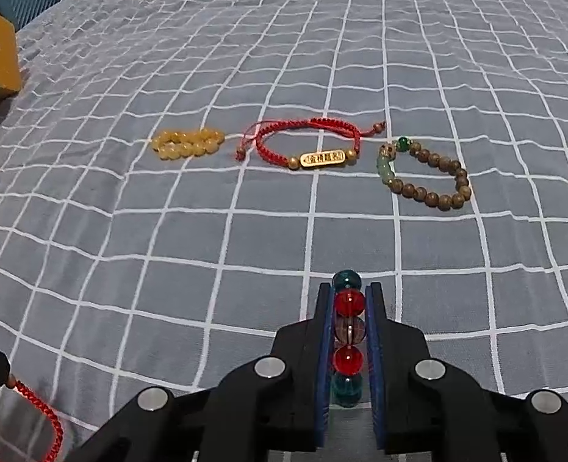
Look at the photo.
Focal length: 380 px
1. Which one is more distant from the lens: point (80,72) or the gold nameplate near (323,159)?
point (80,72)
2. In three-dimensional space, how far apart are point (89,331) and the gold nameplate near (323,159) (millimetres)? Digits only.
184
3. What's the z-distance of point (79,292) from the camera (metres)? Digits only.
0.220
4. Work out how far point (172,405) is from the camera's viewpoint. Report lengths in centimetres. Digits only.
7.1
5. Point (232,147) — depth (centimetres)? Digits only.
26.7
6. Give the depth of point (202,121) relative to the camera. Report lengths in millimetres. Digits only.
293
